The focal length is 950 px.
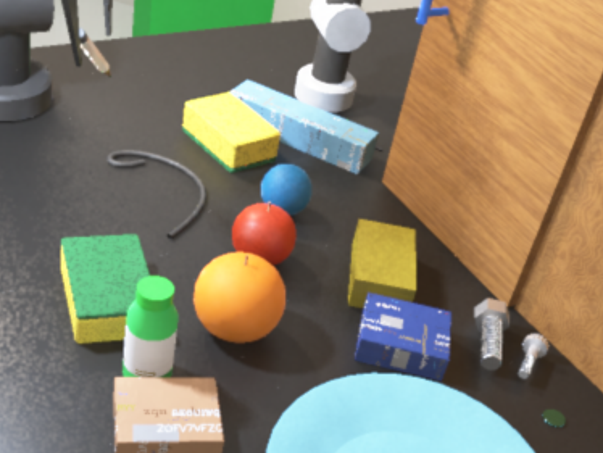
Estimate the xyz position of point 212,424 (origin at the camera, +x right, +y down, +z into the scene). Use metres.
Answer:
(-0.072, 0.160, 0.757)

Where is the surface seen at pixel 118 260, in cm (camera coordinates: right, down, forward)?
(-17.2, 3.2, 89.3)

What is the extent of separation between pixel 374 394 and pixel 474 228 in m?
0.26

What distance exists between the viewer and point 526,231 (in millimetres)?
946

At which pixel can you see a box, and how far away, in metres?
[311,128], 1.156 metres

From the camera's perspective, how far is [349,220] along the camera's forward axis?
1.07 meters

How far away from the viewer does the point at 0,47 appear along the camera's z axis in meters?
1.08

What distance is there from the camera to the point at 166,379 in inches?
31.08

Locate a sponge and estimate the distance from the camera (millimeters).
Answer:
(102, 284), 861 millimeters

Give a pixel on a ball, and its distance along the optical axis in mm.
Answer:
[287,189], 1022 mm

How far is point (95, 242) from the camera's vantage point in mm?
909

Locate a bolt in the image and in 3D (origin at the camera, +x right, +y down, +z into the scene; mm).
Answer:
(532,352), at (225, 122, 916)

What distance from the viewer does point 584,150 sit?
2.884 feet

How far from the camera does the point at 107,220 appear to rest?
3.275 feet

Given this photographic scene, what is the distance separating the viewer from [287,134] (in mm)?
1176
